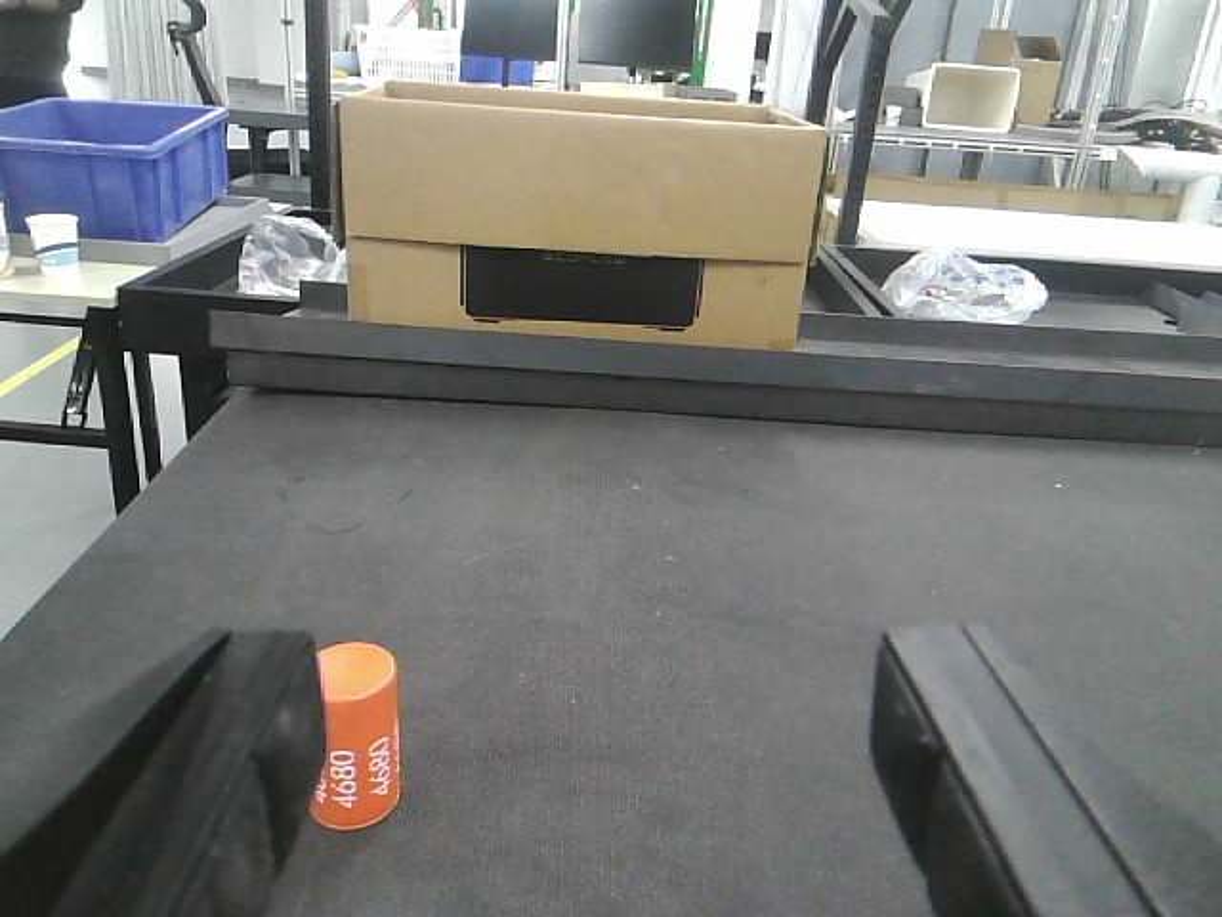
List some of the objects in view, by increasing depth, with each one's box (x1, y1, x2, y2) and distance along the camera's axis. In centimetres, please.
orange cylinder: [311, 642, 401, 829]; 45.5 cm
brown cardboard box: [340, 82, 827, 350]; 89.9 cm
white paper cup: [27, 214, 80, 275]; 135.8 cm
clear plastic bag: [239, 214, 348, 298]; 138.5 cm
blue plastic crate: [0, 99, 227, 243]; 140.7 cm
clear plastic bag: [882, 248, 1048, 325]; 166.7 cm

